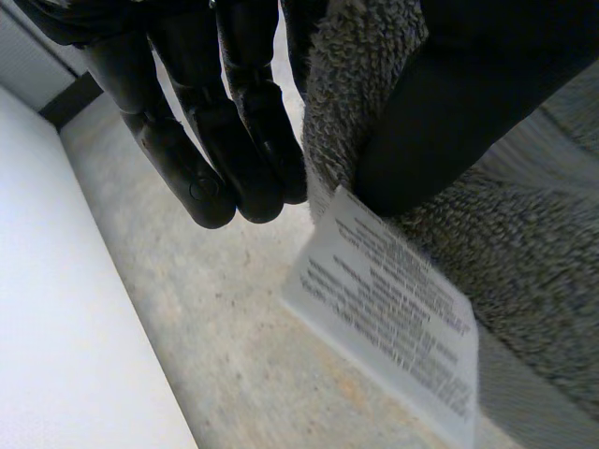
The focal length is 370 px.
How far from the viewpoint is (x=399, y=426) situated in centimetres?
44.3

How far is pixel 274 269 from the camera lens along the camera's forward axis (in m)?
0.617

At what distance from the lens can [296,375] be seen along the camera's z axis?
20.54 inches

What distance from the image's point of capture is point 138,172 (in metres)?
0.910

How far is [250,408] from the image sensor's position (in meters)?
0.528

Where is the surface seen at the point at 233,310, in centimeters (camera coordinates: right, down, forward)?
(-11.2, 13.8, 61.5)

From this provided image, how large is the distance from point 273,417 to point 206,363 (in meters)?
0.149

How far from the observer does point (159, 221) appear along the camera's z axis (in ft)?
2.613

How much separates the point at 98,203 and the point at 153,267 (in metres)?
0.317

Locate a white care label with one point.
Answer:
(393,319)

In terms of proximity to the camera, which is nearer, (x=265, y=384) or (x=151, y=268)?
(x=265, y=384)

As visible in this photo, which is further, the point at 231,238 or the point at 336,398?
the point at 231,238

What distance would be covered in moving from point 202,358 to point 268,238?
0.748 ft

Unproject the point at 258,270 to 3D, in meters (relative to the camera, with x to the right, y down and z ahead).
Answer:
(-0.071, 0.074, 0.631)

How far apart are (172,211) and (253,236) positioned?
23.1cm

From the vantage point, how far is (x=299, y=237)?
2.060 ft

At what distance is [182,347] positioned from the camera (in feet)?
2.050
